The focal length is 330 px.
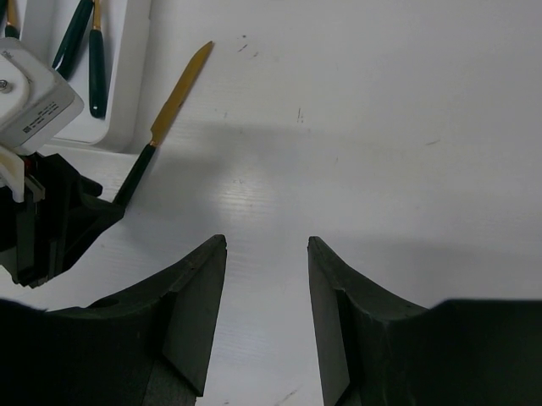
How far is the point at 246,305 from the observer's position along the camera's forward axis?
1.012 feet

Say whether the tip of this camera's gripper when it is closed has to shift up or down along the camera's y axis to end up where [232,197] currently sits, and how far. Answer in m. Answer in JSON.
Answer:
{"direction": "up", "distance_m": 0.022}

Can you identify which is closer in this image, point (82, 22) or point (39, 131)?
point (39, 131)

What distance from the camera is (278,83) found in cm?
31.0

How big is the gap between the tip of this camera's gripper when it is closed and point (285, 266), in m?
0.16

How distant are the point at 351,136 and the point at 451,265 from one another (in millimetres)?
144

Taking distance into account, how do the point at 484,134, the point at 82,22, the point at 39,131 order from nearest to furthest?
the point at 39,131 < the point at 484,134 < the point at 82,22

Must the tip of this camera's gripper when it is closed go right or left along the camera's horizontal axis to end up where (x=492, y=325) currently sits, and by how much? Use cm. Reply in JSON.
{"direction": "right", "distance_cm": 2.7}

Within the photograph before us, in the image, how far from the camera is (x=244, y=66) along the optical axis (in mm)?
314

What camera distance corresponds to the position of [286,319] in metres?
0.30

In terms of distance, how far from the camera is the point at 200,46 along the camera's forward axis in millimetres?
320

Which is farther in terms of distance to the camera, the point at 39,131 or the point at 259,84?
the point at 259,84

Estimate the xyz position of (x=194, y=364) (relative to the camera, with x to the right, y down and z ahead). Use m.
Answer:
(-0.025, 0.048, 0.097)

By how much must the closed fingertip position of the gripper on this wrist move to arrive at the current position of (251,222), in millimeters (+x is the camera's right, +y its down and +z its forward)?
(-19, 1, 160)

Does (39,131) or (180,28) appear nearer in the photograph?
(39,131)

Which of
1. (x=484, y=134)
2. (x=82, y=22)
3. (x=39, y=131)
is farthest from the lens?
(x=82, y=22)

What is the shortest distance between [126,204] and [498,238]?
1.119 ft

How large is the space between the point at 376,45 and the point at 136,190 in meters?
0.26

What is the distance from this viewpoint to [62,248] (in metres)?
0.22

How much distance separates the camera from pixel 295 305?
303 millimetres

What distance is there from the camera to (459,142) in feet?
0.95

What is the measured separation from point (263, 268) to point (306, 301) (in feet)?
0.16

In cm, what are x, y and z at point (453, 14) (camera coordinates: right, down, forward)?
(15.6, -16.6, 29.4)

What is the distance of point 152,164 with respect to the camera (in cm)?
32.2

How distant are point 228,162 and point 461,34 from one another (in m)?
0.24

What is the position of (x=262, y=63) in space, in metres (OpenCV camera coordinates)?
(-0.016, -0.130, 0.312)

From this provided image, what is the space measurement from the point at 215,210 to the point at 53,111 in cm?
16.8
